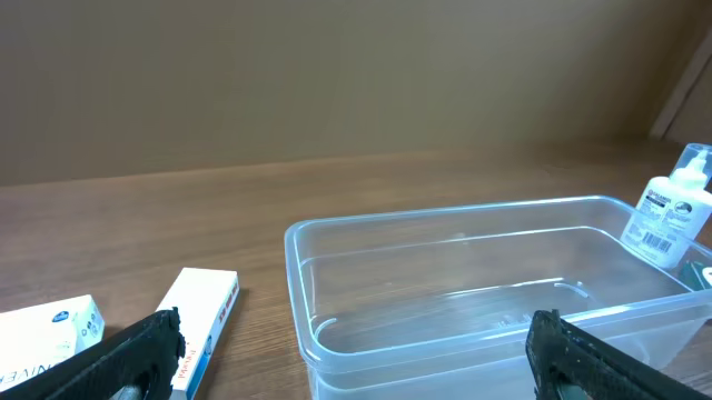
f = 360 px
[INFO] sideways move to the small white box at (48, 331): Left: 21.3 cm
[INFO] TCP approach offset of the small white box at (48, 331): 11.1 cm
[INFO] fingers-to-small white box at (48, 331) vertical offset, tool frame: Down: 11.8 cm
